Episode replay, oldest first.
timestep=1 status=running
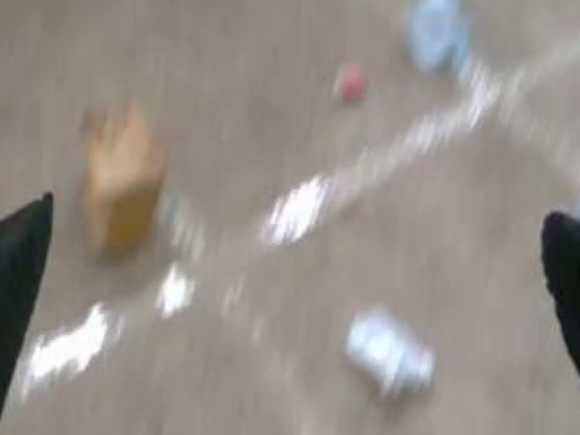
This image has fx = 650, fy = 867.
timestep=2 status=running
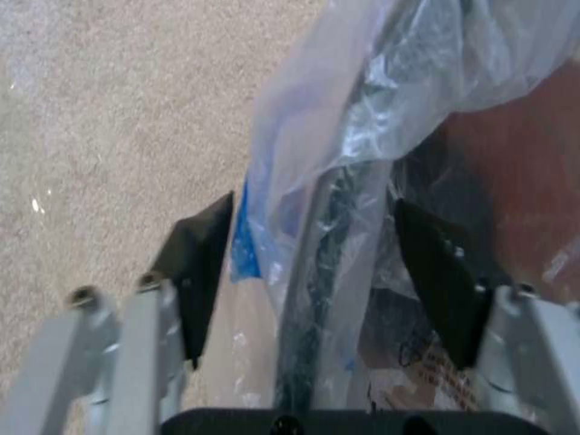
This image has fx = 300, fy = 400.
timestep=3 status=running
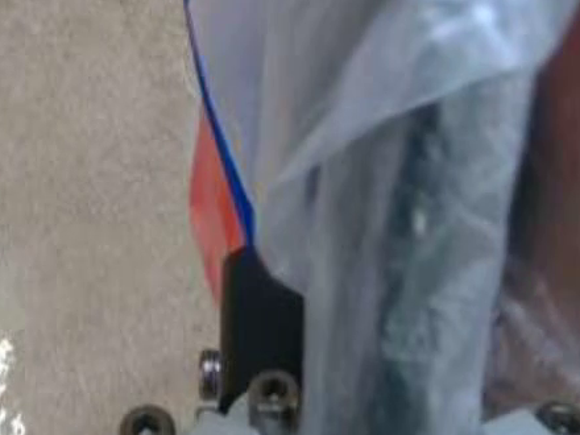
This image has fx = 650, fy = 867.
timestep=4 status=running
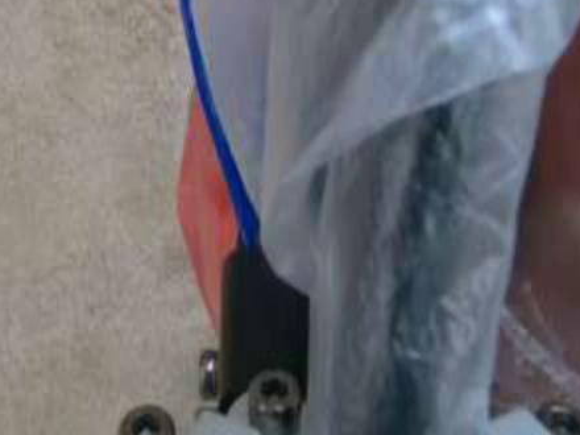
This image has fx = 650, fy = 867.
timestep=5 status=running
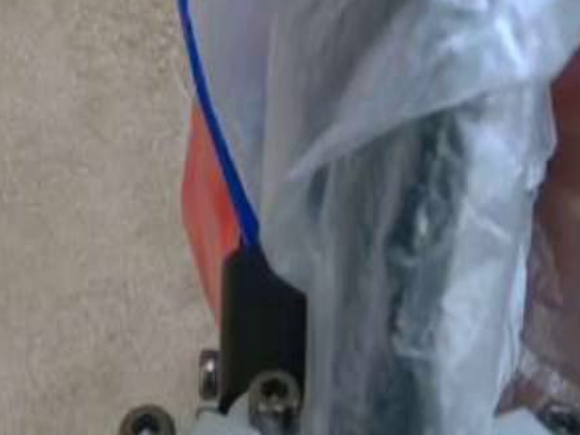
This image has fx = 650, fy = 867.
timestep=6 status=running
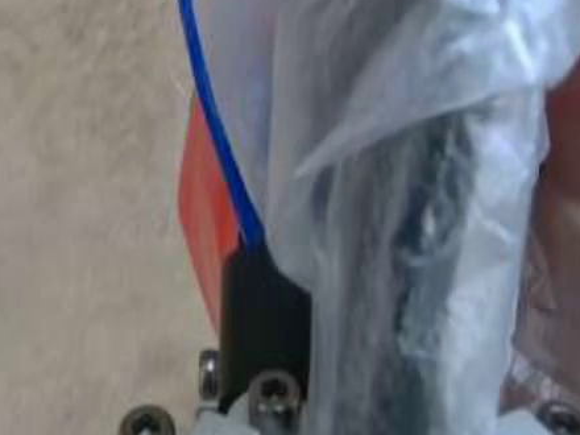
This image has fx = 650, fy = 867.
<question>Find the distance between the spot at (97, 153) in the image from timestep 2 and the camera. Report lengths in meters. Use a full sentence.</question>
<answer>The depth of the spot at (97, 153) in the image from timestep 2 is 0.306 m.</answer>
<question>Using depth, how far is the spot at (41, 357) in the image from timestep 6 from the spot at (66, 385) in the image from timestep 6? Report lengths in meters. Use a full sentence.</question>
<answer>In the real scene, the spot at (41, 357) in the image from timestep 6 and the spot at (66, 385) in the image from timestep 6 are separated by 0.021 m, point to point.</answer>
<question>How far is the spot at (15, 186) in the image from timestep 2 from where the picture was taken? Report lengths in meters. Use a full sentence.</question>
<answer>Judging by eye, the spot at (15, 186) in the image from timestep 2 is 0.308 m from the camera.</answer>
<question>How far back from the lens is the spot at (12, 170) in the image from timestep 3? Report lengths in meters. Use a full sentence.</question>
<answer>The depth of the spot at (12, 170) in the image from timestep 3 is 0.413 m.</answer>
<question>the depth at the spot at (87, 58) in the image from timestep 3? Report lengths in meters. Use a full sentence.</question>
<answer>Judging by eye, the spot at (87, 58) in the image from timestep 3 is 0.427 m from the camera.</answer>
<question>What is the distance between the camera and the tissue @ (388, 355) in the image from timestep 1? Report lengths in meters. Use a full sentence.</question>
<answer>The tissue @ (388, 355) in the image from timestep 1 sits 0.745 m from the camera.</answer>
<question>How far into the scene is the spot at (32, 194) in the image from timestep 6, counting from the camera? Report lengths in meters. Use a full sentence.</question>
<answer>From where the picture was taken, the spot at (32, 194) in the image from timestep 6 is about 0.414 m away.</answer>
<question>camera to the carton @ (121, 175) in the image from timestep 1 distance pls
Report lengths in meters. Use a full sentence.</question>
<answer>The z-distance from the camera to the carton @ (121, 175) in the image from timestep 1 is 0.798 m.</answer>
